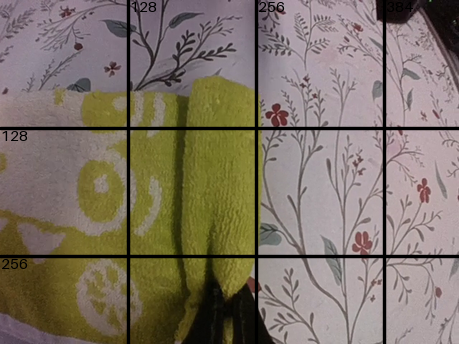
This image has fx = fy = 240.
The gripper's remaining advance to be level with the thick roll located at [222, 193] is 0.015 m.
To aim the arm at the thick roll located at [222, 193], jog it 0.002 m left and 0.040 m up.
